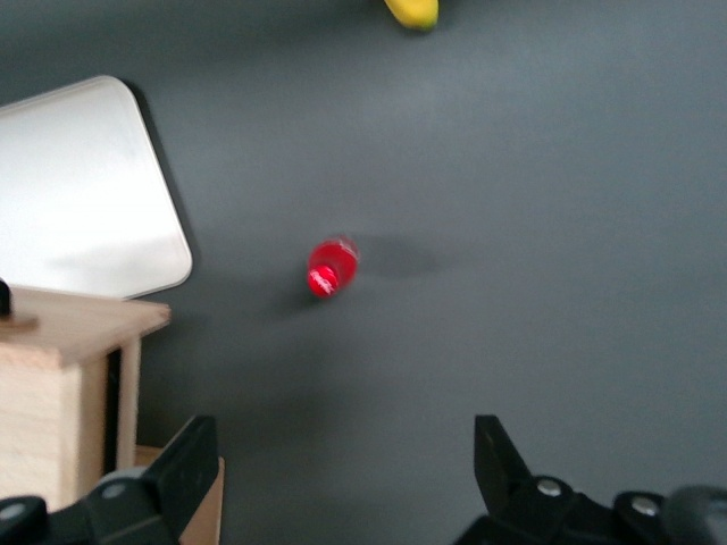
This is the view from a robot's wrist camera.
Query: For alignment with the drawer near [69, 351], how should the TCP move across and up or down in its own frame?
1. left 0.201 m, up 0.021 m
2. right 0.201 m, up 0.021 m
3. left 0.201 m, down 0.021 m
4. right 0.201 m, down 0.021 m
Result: 3
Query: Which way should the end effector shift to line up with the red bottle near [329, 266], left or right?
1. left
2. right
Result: 1
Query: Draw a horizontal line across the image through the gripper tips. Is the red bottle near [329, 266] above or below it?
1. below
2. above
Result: 2
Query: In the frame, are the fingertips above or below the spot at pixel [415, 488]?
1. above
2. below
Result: 1
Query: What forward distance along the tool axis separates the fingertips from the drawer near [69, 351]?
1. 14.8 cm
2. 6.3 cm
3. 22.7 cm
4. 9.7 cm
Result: 1
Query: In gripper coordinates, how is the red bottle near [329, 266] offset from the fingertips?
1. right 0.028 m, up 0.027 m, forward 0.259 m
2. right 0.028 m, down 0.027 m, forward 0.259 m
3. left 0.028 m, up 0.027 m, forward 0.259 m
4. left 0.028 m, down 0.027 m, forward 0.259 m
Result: 3
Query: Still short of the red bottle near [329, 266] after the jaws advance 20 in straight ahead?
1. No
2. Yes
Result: 1
